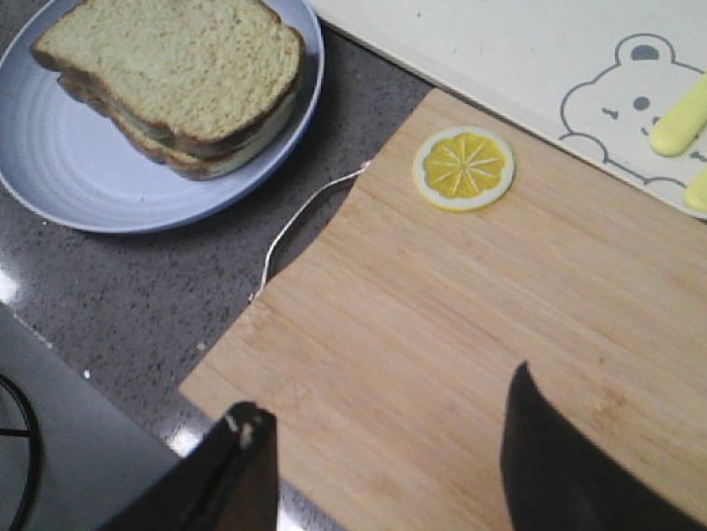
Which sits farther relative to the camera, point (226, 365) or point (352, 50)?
point (352, 50)

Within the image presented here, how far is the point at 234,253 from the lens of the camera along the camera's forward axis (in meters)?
0.407

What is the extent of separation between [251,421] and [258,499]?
1.3 cm

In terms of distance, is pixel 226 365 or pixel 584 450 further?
pixel 226 365

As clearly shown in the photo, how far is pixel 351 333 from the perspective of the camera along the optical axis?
35.7 cm

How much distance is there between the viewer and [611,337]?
1.096ft

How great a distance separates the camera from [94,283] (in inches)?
16.30

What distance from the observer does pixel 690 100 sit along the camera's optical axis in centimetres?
39.0

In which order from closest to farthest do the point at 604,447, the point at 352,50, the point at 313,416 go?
the point at 604,447 → the point at 313,416 → the point at 352,50

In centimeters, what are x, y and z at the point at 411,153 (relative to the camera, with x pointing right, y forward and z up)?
(3.4, 39.5, 6.6)

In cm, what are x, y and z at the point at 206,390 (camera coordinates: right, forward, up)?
(-7.7, 35.5, -6.6)

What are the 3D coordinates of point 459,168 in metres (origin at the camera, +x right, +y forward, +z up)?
(0.061, 0.383, 0.056)

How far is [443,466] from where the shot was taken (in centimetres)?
32.2

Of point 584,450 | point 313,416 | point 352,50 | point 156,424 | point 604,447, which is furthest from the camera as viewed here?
point 352,50

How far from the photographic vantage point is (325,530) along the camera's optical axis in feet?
1.090

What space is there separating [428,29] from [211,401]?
0.280 meters

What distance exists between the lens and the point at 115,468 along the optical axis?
4.096 feet

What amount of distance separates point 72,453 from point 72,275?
0.986 metres

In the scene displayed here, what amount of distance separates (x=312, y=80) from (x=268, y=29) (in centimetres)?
3.9

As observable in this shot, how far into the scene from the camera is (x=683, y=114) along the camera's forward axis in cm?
38.7

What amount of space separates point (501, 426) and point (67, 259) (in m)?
0.283

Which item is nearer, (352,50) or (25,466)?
(352,50)

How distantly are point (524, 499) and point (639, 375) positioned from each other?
248 millimetres
